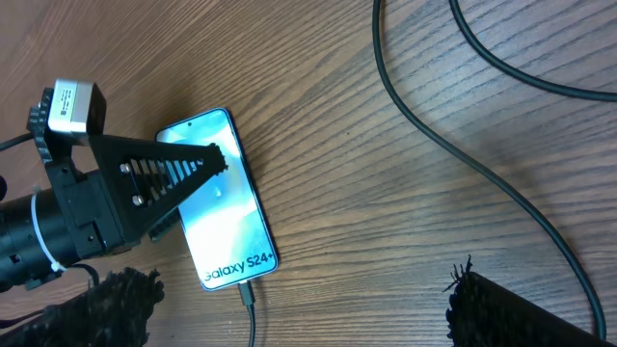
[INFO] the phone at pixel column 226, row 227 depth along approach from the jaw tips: 6.7 inches
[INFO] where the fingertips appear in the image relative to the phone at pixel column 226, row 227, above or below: below
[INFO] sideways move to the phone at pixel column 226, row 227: 3.0 inches to the left
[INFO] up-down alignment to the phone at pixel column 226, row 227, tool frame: 3.8 inches down
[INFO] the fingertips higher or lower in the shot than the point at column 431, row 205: lower
